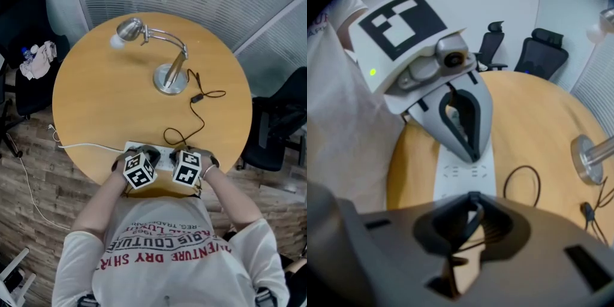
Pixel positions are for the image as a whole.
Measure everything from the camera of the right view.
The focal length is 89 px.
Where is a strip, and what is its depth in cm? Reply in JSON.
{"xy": [460, 174], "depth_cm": 12.9}
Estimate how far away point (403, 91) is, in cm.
6.1
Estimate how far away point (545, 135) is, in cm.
19.5
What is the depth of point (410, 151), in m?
0.18
